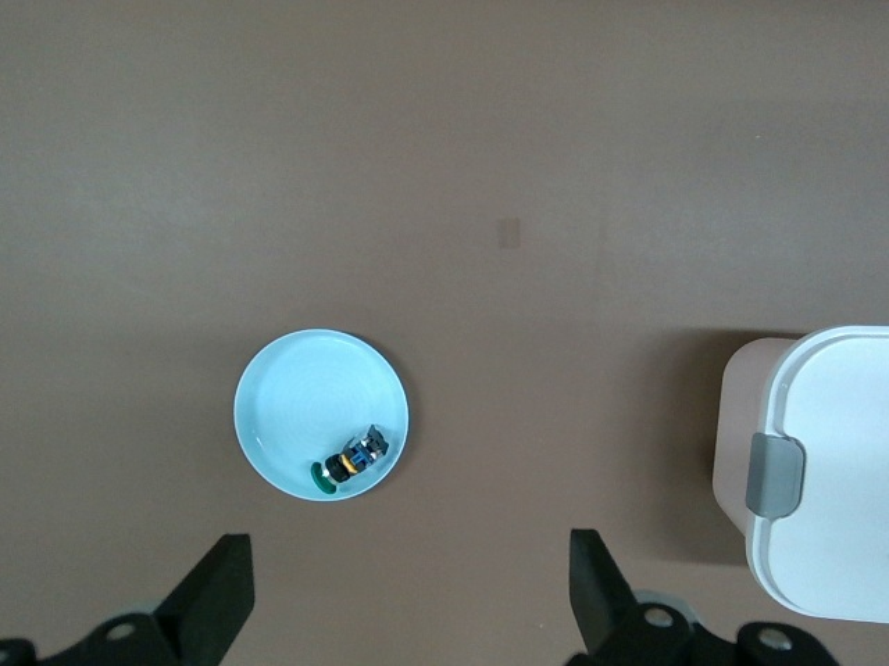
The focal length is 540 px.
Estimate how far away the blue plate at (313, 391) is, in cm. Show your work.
Real size ≈ 18.3 cm
Opposite edges: (235, 414), (407, 414)
Size in pixels = 407 − 235 = 172 px
Depth = focal length × real size / size in pixels = 540 × 18.3 / 172 = 57.5 cm
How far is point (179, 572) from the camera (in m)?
0.609
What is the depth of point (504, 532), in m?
0.590
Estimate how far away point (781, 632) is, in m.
0.096
